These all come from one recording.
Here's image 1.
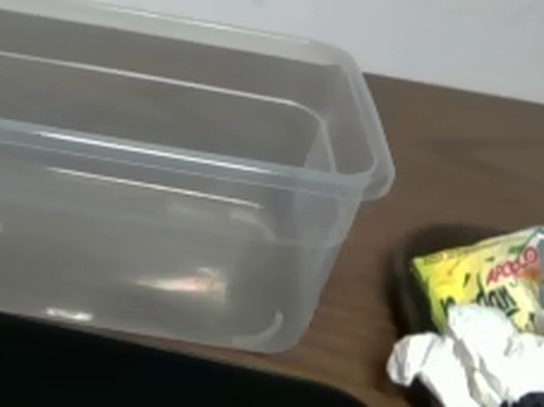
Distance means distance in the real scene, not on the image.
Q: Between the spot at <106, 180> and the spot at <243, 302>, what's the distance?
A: I get 7.8 cm.
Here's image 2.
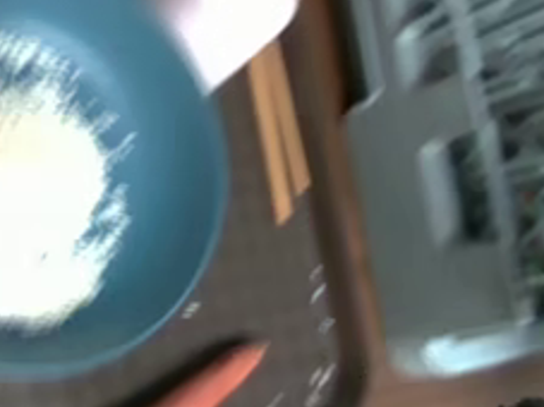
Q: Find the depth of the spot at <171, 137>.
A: About 41.7 cm.
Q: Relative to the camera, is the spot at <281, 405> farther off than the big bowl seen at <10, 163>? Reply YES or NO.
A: YES
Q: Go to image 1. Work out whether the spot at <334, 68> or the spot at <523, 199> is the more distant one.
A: The spot at <523, 199>, I'd say.
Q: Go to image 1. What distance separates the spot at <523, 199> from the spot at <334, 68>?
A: That's roughly 18.8 cm.
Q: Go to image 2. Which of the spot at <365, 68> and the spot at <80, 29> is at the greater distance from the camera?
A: The spot at <365, 68> is more distant.
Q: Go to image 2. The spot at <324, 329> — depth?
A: That's 48.6 cm.
